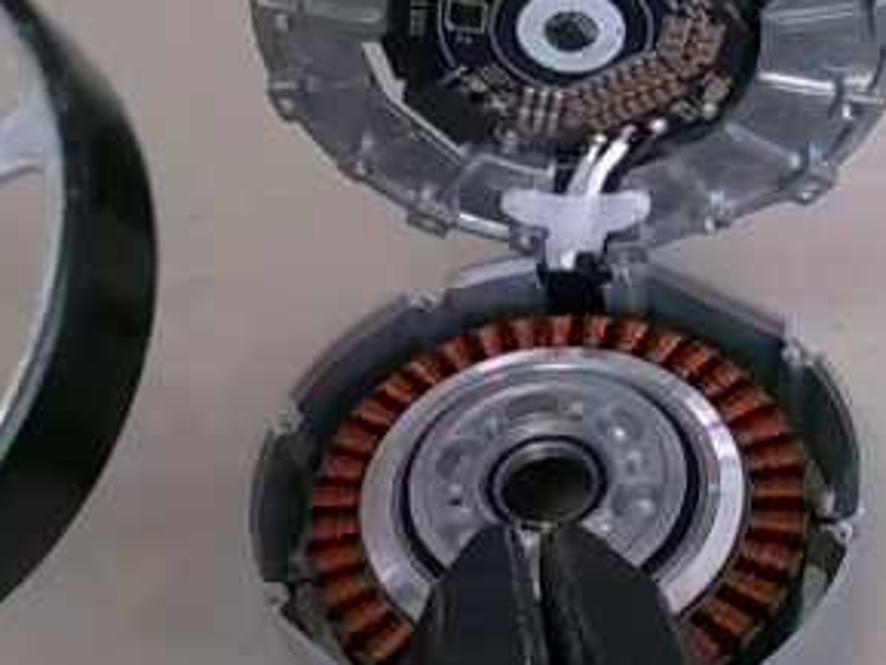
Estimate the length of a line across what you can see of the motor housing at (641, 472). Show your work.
Real size ≈ 8.9 cm
Edge pixels: (252, 479), (856, 469)
Size in pixels = √((856 − 252)² + (479 − 469)²) = 604 px
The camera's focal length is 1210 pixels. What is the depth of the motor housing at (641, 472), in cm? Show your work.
Depth = focal length × real size ÷ size in pixels = 1210 × 8.9 ÷ 604 = 17.8 cm
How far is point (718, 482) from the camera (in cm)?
17.4
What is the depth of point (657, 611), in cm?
8.5
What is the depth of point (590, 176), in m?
0.188
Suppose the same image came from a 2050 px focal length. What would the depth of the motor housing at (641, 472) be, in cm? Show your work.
Depth = focal length × real size ÷ size in pixels = 2050 × 8.9 ÷ 604 = 30.2 cm
